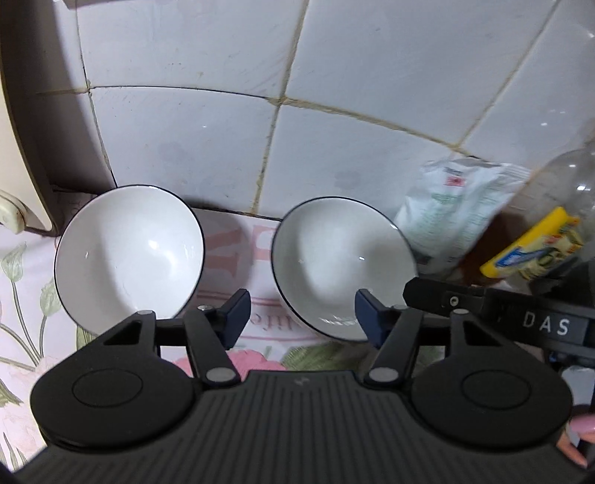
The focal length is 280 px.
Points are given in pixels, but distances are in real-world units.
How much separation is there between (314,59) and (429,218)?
14.7 centimetres

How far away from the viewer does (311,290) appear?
24.1cm

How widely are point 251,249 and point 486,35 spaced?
25.4 centimetres

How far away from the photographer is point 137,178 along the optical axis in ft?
0.745

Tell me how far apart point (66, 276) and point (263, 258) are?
17.0cm

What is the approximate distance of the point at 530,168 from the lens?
203 mm

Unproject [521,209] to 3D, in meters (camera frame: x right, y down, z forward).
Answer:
(0.252, -0.024, 0.242)

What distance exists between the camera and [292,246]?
223mm

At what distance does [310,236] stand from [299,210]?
1.11 inches

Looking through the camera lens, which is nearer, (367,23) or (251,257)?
(367,23)

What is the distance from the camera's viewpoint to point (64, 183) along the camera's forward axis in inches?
8.62

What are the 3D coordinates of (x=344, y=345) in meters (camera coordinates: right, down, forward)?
(0.038, 0.099, 0.222)

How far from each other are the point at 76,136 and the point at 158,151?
0.087 metres

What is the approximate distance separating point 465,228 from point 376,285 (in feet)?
0.332

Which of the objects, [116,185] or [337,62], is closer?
[337,62]

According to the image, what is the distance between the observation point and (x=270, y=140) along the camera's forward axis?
201mm

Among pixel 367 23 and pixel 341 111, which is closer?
pixel 367 23

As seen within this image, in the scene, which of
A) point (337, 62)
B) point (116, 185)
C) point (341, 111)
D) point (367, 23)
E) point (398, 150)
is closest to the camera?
point (367, 23)

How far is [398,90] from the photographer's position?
16.1 centimetres

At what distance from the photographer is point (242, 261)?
0.789 feet

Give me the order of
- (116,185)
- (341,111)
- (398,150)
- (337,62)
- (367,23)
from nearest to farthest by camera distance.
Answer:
(367,23) < (337,62) < (341,111) < (398,150) < (116,185)

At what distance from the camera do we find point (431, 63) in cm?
13.9

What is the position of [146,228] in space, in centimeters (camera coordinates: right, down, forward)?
(-12.1, -0.2, 19.5)
